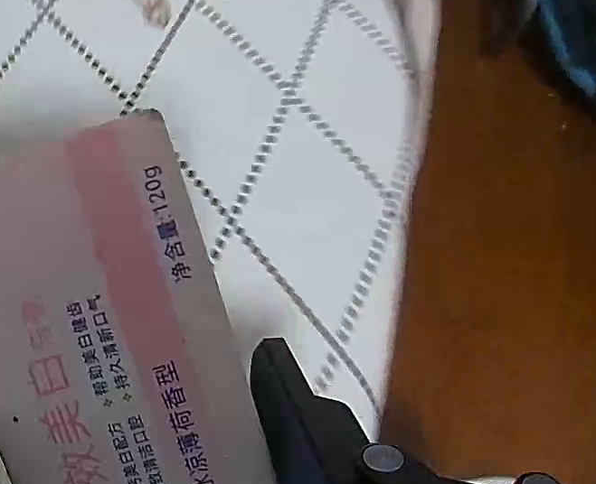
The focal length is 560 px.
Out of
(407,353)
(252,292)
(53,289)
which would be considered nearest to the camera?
(53,289)

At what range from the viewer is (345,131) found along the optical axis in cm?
23.6

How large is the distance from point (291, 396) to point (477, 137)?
2.557ft

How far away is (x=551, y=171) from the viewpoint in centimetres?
82.9

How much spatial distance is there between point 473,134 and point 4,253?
2.643 feet

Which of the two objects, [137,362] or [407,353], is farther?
[407,353]

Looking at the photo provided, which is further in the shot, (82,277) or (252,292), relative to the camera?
(252,292)

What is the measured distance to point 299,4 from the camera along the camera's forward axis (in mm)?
249

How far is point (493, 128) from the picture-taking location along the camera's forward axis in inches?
32.21

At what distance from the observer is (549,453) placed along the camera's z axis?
28.20 inches

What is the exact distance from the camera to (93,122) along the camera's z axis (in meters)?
0.209

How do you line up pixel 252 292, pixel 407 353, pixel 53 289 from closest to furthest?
pixel 53 289 → pixel 252 292 → pixel 407 353

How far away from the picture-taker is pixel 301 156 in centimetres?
22.8

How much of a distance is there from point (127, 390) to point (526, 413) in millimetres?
762

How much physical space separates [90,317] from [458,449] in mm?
700

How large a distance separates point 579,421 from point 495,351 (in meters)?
0.204

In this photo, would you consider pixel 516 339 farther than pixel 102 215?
Yes

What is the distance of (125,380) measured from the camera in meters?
0.086

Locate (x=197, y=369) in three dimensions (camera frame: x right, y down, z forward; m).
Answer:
(-0.016, 0.022, 0.091)

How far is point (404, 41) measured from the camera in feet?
0.871

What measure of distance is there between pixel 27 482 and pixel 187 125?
16.3 cm

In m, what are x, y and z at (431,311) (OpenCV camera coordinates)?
(0.179, 0.090, 0.717)

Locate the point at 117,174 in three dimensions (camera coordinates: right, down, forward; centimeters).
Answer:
(-2.9, -1.1, 8.6)
